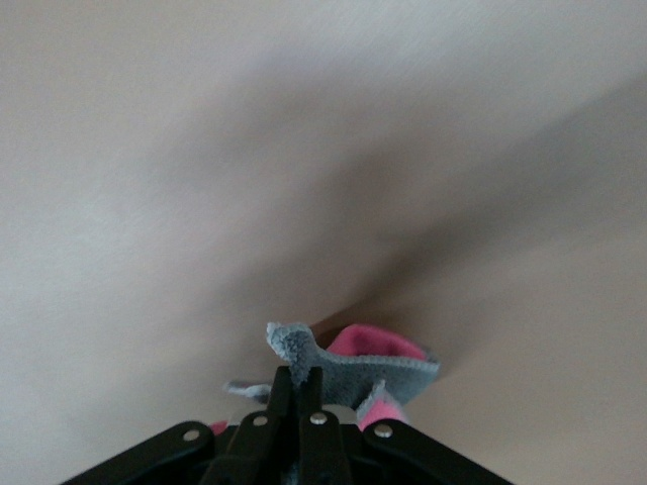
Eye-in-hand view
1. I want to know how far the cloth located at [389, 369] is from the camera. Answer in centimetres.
The depth is 17 centimetres.
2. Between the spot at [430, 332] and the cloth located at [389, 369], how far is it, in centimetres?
I'd say 5 centimetres.
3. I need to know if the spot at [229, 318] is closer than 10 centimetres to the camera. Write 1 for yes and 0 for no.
0
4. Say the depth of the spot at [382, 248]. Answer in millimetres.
About 197 millimetres.
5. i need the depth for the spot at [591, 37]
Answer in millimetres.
About 150 millimetres from the camera.
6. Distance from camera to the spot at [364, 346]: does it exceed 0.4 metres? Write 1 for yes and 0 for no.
0
